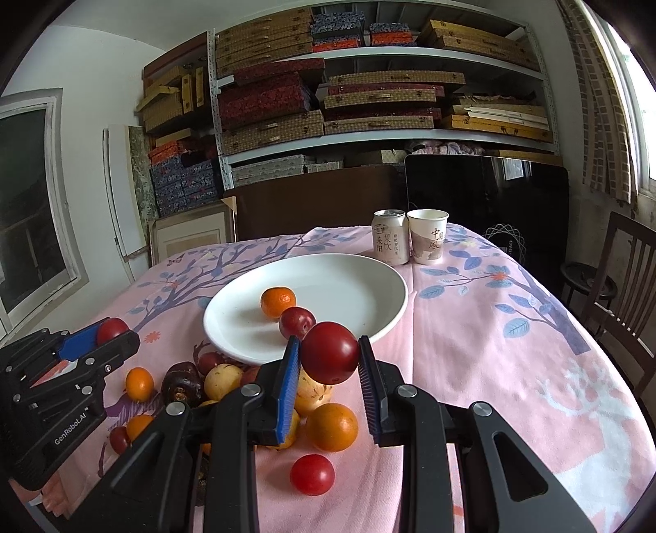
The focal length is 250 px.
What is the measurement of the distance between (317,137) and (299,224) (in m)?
0.440

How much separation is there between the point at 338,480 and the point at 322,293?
0.855 feet

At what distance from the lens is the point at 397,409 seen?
7.4 cm

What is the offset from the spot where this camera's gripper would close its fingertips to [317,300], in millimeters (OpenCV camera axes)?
(-18, -7, 220)

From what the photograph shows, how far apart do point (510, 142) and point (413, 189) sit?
65.4 cm

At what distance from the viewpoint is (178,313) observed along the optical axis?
0.365 m

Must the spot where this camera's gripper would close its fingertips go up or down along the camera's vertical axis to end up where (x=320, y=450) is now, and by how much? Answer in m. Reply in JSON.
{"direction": "down", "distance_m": 0.090}

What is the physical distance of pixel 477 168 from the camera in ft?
3.019

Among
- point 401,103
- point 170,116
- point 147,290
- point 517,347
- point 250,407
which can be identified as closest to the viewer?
point 250,407

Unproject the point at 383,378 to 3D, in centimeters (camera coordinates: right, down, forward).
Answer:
(2.0, 3.8, 8.9)

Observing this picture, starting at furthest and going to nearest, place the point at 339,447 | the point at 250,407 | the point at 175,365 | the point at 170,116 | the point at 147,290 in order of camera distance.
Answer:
the point at 170,116 > the point at 147,290 > the point at 175,365 > the point at 339,447 > the point at 250,407

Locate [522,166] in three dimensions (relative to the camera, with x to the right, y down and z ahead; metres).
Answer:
(0.928, -0.546, 0.861)

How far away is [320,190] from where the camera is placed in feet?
3.808

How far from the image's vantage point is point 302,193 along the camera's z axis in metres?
1.178

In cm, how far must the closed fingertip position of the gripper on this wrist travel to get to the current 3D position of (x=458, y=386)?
13.5

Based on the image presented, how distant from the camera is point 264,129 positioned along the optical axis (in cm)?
105.9

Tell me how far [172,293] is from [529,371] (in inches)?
22.88

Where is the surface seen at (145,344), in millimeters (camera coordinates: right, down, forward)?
(-274, 96, 293)

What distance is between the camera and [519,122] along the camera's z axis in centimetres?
82.6

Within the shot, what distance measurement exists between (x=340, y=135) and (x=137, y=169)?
128.6 cm

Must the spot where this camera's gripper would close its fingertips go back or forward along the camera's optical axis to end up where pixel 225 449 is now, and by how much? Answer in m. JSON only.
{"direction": "back", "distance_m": 0.078}

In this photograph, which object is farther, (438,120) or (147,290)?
(438,120)

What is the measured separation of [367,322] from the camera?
28.9 centimetres

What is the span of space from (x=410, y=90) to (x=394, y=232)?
972 mm

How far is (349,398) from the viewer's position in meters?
0.201

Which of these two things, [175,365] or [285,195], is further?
[285,195]

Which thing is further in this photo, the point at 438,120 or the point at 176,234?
the point at 176,234
